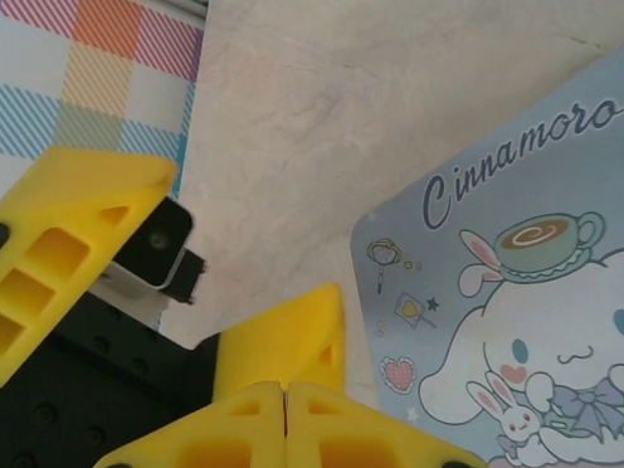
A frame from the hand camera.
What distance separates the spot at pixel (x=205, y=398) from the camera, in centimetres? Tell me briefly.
About 15.9 centimeters.

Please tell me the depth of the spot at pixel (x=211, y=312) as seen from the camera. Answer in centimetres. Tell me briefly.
About 52.7 centimeters from the camera.

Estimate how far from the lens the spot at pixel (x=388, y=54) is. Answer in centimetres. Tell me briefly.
36.9 centimeters, roughly.

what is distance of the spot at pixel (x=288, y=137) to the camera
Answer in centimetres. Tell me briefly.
Maybe 46.1 centimeters.

